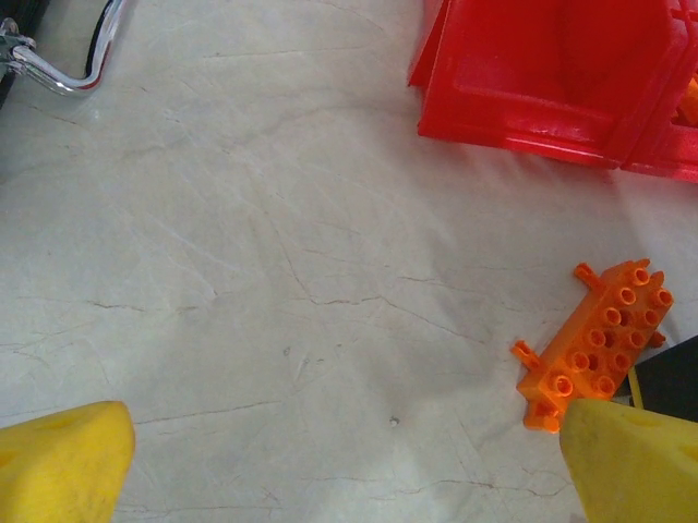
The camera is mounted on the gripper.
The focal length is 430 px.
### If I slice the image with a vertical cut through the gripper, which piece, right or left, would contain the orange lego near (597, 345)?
right

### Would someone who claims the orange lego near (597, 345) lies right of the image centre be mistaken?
no

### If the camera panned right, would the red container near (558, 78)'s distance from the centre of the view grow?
no

